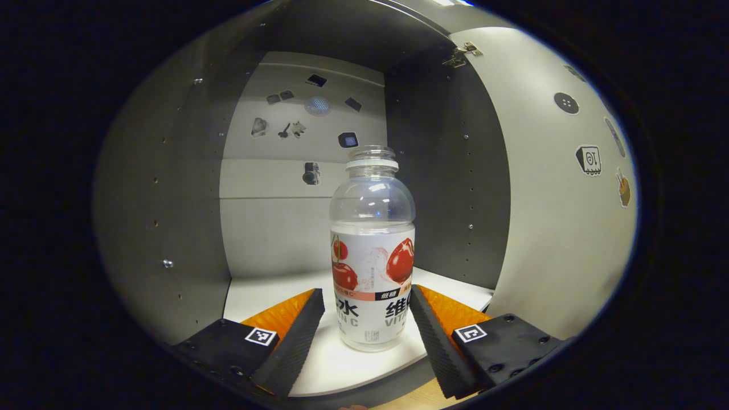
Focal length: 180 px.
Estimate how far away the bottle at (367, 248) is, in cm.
11.9
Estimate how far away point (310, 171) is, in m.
0.326
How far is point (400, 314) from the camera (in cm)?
11.5
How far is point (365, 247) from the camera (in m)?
0.104
